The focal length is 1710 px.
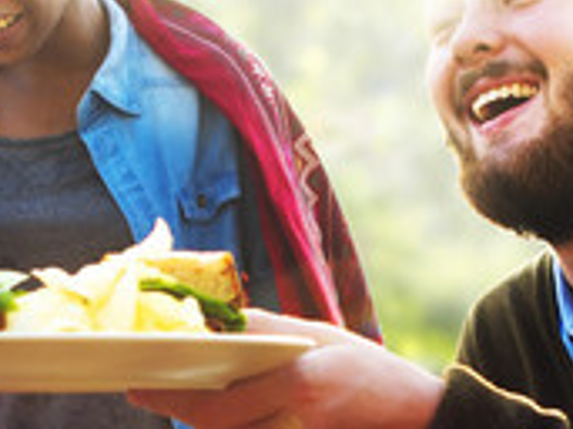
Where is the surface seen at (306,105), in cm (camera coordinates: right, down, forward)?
(13, -70, 1113)

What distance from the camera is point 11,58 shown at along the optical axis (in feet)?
10.3

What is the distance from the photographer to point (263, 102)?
3247 mm

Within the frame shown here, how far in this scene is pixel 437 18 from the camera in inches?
112

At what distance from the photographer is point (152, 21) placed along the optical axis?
10.9ft

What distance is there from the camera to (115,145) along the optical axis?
3.15 metres

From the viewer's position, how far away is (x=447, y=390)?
86.1 inches

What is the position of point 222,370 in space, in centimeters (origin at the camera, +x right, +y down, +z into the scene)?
(-8, 18, 204)

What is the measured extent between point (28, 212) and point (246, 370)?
1.16 metres

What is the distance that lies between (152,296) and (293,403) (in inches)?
9.1

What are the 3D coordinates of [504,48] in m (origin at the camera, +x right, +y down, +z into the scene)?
(0.34, -0.26, 2.75)

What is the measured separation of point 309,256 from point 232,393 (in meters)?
0.98

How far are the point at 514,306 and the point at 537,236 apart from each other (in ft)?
0.74

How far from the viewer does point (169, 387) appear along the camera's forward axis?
6.97 ft

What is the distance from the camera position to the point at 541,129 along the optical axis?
9.03 feet

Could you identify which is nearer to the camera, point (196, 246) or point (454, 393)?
point (454, 393)

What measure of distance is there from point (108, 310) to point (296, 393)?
27 cm

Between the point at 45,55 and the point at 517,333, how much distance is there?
41.1 inches

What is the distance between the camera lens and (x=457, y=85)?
2.79 metres
